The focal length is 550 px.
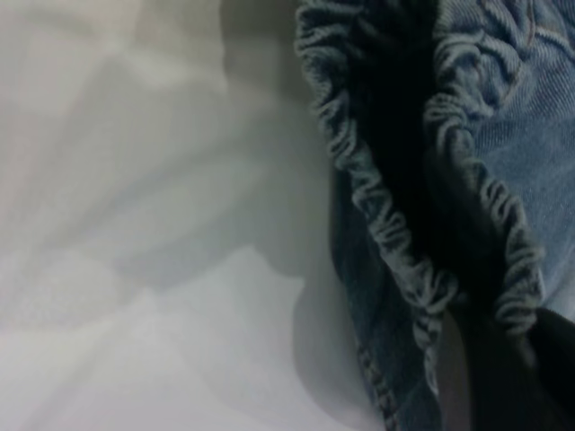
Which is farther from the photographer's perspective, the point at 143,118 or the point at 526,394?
the point at 143,118

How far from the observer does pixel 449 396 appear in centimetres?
11.7

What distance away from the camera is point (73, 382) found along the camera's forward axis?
0.15 m

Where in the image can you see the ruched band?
[395,243]

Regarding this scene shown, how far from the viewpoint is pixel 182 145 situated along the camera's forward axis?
144mm

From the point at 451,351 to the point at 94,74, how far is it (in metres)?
0.10

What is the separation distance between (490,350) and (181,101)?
0.301ft

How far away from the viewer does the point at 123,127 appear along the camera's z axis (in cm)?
13.3

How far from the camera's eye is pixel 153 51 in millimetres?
131

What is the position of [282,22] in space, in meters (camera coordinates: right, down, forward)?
(-0.003, -0.053, 0.147)

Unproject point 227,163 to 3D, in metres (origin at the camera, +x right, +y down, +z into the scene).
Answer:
(-0.019, -0.017, 0.155)

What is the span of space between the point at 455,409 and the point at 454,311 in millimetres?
21

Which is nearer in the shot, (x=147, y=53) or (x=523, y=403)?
(x=523, y=403)

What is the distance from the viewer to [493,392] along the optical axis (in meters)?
0.09

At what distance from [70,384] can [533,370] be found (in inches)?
4.70

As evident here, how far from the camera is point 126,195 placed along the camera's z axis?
0.14 m

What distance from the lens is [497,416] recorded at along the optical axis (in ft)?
0.27
